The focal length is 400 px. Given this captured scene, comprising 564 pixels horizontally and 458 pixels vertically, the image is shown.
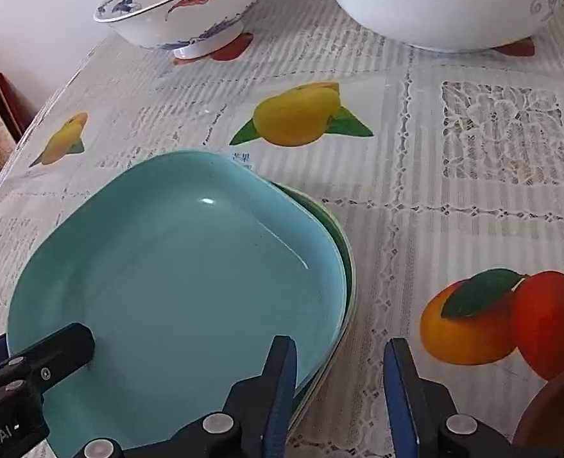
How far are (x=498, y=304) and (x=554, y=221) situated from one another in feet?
0.188

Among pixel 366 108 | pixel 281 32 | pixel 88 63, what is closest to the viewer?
pixel 366 108

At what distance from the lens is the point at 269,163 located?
0.778 feet

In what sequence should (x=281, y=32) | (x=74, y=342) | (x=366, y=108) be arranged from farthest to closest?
(x=281, y=32)
(x=366, y=108)
(x=74, y=342)

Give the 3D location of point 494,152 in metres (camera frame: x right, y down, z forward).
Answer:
(0.118, -0.045, 0.198)

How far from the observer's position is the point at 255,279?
0.558 feet

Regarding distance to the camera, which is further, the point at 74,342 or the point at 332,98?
the point at 332,98

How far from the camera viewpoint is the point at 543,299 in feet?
0.484

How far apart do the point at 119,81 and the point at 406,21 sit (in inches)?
11.43

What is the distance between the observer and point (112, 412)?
0.155 m

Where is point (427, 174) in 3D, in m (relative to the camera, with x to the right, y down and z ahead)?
(0.078, -0.030, 0.202)

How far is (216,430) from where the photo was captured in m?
0.070

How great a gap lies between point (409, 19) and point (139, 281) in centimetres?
22.1

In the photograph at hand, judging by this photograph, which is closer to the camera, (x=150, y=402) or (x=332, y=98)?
(x=150, y=402)

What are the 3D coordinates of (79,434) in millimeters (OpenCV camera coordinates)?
(-89, 83, 135)

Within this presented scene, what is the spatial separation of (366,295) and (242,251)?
0.196 feet

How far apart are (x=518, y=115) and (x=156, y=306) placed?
0.753 feet

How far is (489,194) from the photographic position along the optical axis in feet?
0.604

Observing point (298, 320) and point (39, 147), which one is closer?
point (298, 320)

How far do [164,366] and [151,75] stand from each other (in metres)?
0.297

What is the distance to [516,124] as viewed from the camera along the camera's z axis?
0.202 m

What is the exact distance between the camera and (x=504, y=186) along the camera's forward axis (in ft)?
0.603

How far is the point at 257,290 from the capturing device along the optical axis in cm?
16.7
